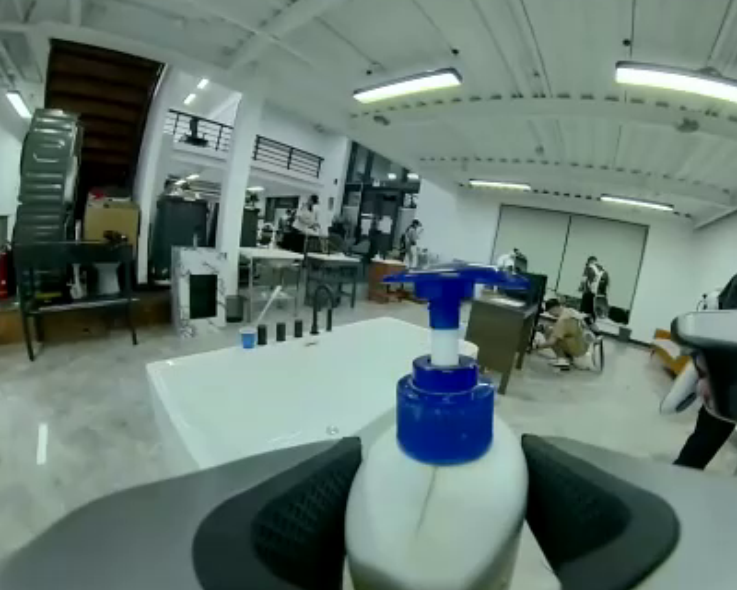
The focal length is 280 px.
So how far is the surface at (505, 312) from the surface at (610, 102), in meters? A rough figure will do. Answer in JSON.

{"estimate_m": 2.3}

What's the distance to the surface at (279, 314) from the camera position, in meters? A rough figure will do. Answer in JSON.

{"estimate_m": 3.7}

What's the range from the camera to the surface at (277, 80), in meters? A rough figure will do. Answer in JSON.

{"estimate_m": 2.9}

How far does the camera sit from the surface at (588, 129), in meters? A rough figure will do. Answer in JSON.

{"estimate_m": 2.3}

